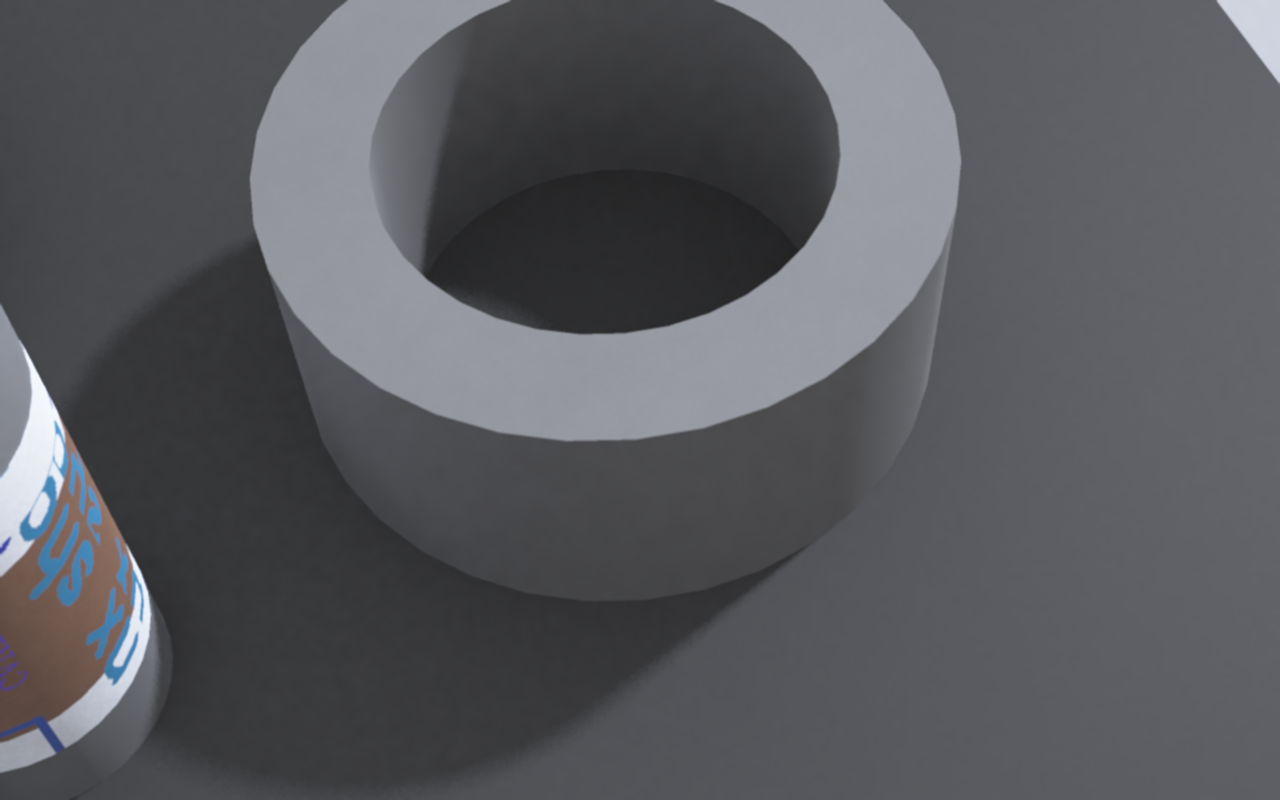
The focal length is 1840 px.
Question: How far off is the spot at pixel (x=906, y=202) from whoever took this picture?
Answer: Approximately 0.288 m.

Question: Please report the distance between the lens and the spot at pixel (x=404, y=54).
Answer: Approximately 0.310 m.

Question: Kindly provide the distance between the spot at pixel (x=839, y=290) and the spot at pixel (x=930, y=266).
Answer: Approximately 0.015 m.

Question: Depth reading at the spot at pixel (x=930, y=266)?
Answer: Approximately 0.281 m.

Question: What's the distance to the spot at pixel (x=722, y=507) from the camera position?
Answer: Approximately 0.285 m.

Question: Taking depth into account, what's the distance between the spot at pixel (x=404, y=54) and the spot at pixel (x=906, y=202)?
Answer: Approximately 0.089 m.

Question: From this vantage point, how far off is the spot at pixel (x=305, y=217)?
Answer: Approximately 0.290 m.

